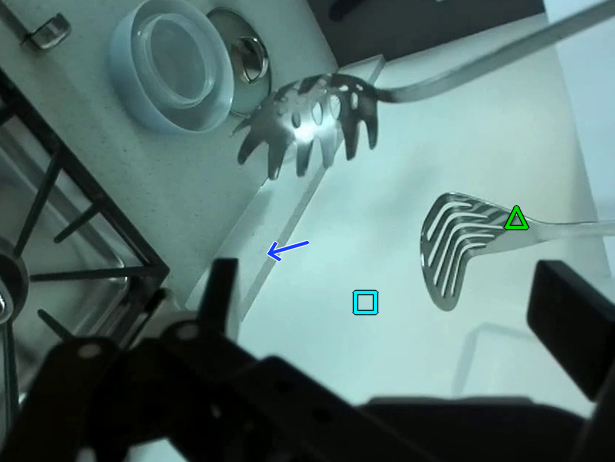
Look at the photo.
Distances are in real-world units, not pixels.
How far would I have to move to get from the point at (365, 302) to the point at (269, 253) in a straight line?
Close to 18.8 cm.
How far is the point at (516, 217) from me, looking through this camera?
Roughly 40.8 cm.
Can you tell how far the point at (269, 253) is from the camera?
74.0 cm or so.
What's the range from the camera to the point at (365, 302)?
Approximately 59.9 cm.
